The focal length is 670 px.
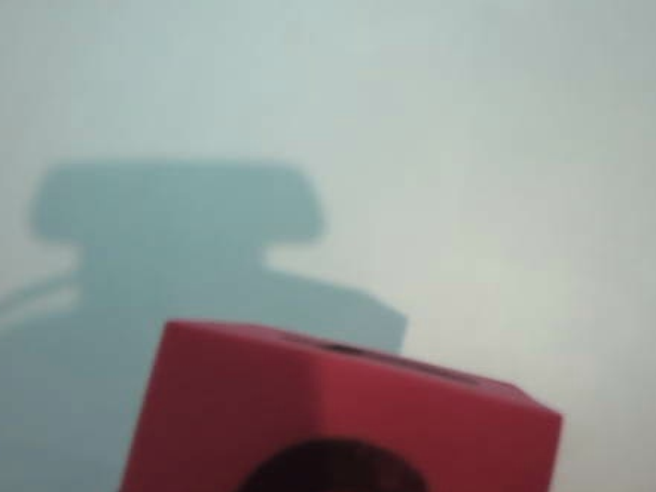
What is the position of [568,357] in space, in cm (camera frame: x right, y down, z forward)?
(7.5, 3.5, 20.7)

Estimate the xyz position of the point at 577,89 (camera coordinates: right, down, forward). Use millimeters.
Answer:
(80, -50, 208)

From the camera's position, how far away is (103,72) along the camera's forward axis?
22.0cm

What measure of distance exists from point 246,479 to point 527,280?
0.14 m

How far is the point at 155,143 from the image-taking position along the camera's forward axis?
21.9cm

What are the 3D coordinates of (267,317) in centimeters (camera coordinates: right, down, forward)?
(-1.9, 2.2, 21.4)

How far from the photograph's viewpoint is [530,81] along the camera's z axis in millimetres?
209

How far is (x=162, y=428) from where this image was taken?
85 mm

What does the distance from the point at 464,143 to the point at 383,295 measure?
55 millimetres

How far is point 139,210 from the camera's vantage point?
0.717ft

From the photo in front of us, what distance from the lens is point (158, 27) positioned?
0.720ft

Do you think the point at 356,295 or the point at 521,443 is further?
the point at 356,295

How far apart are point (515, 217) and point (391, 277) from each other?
0.04 m

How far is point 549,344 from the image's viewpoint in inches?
8.16

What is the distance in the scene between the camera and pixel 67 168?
220mm

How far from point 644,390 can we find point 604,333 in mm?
21

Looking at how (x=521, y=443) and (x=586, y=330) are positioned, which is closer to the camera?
(x=521, y=443)

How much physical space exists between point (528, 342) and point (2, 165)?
174 millimetres

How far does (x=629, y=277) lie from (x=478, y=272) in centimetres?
4.8

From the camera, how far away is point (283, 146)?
215 mm
